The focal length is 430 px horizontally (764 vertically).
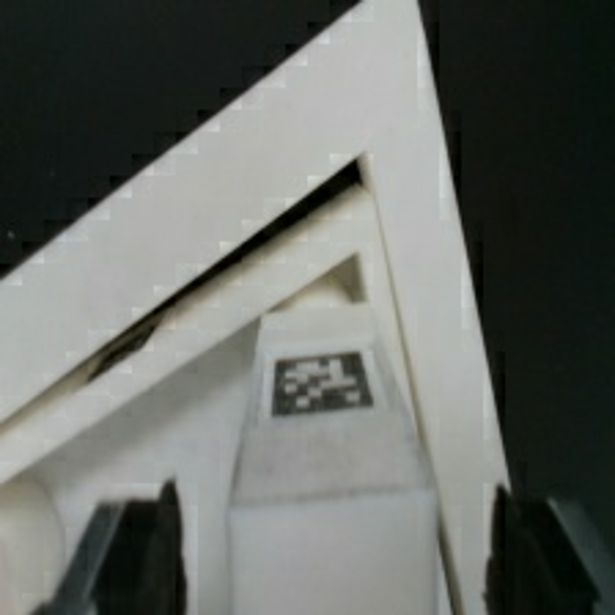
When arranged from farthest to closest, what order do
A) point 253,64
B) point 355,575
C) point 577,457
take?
1. point 577,457
2. point 253,64
3. point 355,575

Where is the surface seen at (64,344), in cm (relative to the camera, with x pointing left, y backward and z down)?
(7.1, -12.4, 0.7)

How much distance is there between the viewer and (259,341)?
115 mm

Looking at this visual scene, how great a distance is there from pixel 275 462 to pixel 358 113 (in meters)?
0.07

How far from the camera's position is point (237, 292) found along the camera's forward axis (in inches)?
4.89

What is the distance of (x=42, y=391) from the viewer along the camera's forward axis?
126 millimetres

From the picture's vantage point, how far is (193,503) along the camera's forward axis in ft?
0.53

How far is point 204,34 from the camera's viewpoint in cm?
13.9

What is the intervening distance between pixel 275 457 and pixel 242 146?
0.06 m

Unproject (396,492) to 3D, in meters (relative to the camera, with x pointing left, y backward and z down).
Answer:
(-0.013, -0.064, 0.016)

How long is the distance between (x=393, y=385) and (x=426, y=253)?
4.3 centimetres

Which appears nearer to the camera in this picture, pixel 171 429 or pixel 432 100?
pixel 432 100

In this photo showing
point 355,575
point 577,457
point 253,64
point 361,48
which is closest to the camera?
point 355,575

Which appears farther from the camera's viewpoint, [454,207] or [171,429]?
[171,429]

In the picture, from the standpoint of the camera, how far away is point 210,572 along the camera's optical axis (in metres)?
0.16

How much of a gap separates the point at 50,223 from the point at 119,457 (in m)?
0.05

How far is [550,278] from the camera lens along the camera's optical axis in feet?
0.50

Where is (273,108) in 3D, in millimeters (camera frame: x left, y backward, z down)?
(10, -117, -30)

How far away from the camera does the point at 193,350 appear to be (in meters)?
0.13

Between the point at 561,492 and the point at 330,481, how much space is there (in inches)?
5.42

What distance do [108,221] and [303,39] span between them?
0.07m

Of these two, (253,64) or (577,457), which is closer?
(253,64)

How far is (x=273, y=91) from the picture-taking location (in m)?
0.12
